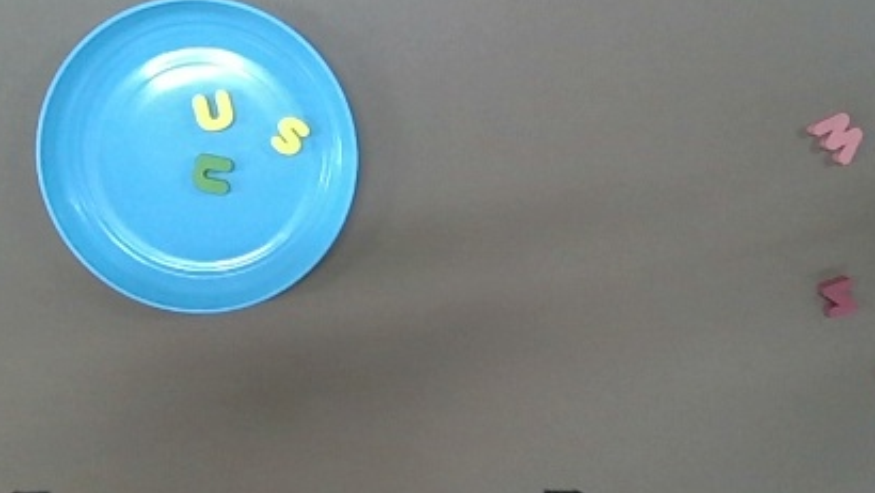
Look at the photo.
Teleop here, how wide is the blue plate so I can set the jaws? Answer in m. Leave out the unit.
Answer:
0.197
